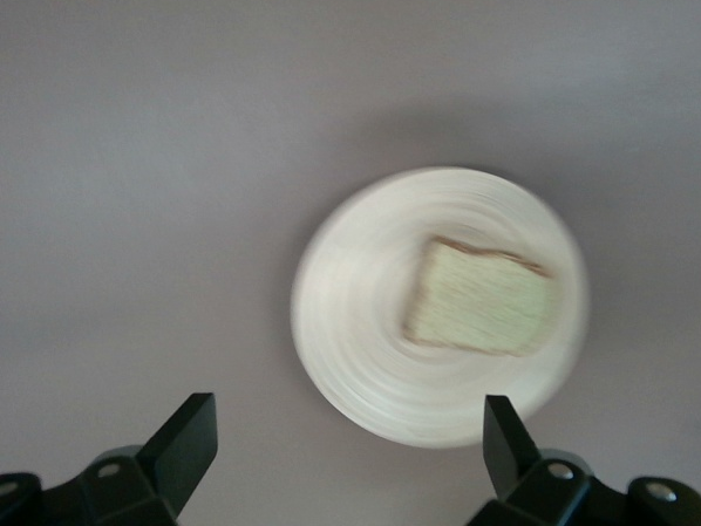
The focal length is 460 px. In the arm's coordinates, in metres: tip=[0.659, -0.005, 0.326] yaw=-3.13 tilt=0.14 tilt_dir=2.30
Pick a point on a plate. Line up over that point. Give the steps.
Plate: pixel (352, 340)
Where the gripper would land: (340, 254)
Error right in the image ~ 0.010 m
Error up in the image ~ -0.093 m
Image right, in the arm's axes = (cos(yaw), sin(yaw)) = (cos(-3.13), sin(-3.13)) = (-1.000, -0.012)
Image up, in the arm's axes = (-sin(yaw), cos(yaw)) = (0.012, -1.000)
Move = error right * image right + error up * image up = 0.010 * (-1.000, -0.012) + (-0.093) * (0.012, -1.000) = (-0.011, 0.093) m
New position = tip + move = (0.659, -0.005) + (-0.011, 0.093) = (0.648, 0.088) m
Length of the move = sqrt((-0.011)**2 + 0.093**2) = 0.094 m
Lined up before the move (within 0.02 m)? 0.094 >= 0.02, so no
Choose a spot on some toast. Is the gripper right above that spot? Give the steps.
Toast: pixel (481, 313)
Where the gripper would land: (340, 254)
Error right in the image ~ 0.145 m
Error up in the image ~ -0.066 m
Image right, in the arm's axes = (cos(yaw), sin(yaw)) = (cos(-3.13), sin(-3.13)) = (-1.000, -0.012)
Image up, in the arm's axes = (-sin(yaw), cos(yaw)) = (0.012, -1.000)
Move = error right * image right + error up * image up = 0.145 * (-1.000, -0.012) + (-0.066) * (0.012, -1.000) = (-0.146, 0.064) m
New position = tip + move = (0.659, -0.005) + (-0.146, 0.064) = (0.513, 0.059) m
Length of the move = sqrt((-0.146)**2 + 0.064**2) = 0.159 m
Lined up (within 0.02 m)? 0.159 >= 0.02, so no
